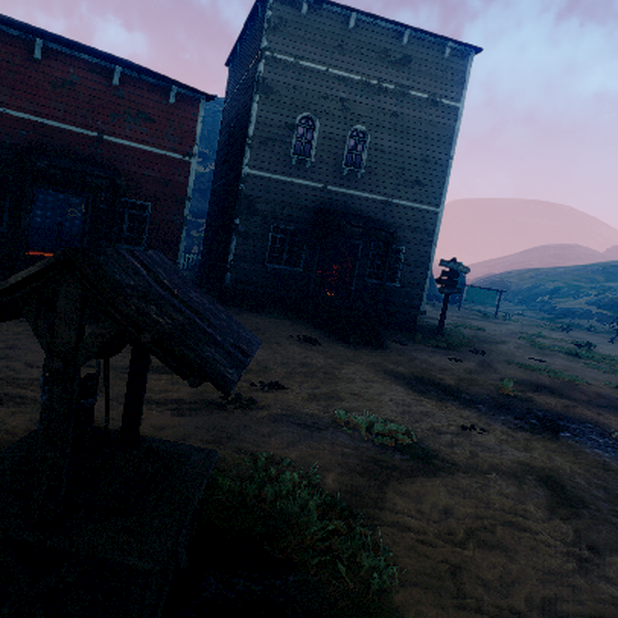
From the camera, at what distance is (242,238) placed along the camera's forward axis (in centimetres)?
1708

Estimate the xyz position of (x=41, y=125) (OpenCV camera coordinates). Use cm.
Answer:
(-741, -509, 1273)

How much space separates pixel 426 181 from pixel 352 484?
614 inches

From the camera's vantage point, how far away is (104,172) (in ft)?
40.0

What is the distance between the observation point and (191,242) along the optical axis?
35545mm

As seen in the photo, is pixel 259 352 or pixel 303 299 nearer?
pixel 259 352

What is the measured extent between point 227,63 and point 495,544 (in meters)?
23.9

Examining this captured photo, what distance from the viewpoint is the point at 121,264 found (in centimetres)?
279

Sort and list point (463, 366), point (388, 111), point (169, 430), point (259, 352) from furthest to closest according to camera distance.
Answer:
point (388, 111), point (463, 366), point (259, 352), point (169, 430)

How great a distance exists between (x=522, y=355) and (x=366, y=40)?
1333 cm

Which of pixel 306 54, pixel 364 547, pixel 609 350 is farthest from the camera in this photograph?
pixel 609 350

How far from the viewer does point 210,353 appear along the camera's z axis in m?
2.68

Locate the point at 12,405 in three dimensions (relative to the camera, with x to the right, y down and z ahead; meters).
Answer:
(-3.72, 1.21, 5.83)

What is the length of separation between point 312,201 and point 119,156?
22.6 ft

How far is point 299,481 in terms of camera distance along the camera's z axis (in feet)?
18.0

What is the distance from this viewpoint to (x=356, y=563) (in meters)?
4.30

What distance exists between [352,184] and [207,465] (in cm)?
1568

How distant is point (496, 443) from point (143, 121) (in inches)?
511

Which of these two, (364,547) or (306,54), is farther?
(306,54)

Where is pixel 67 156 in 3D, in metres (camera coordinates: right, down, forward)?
(-6.85, -4.34, 13.12)

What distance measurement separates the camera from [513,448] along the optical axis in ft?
26.4

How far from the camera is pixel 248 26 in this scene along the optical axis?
736 inches

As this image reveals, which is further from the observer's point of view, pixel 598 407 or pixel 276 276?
pixel 276 276
